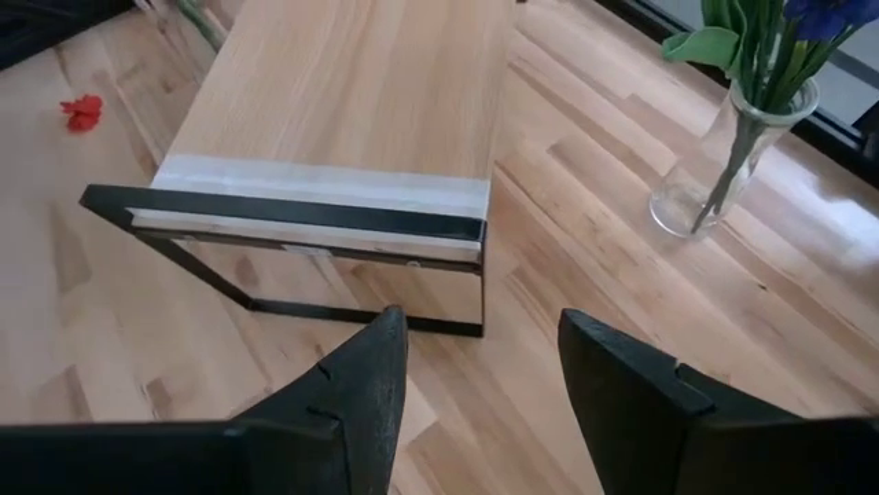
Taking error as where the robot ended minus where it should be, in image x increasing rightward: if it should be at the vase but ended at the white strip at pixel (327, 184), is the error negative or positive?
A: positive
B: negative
B: negative
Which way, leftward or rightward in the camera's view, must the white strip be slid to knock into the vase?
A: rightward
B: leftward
A: rightward
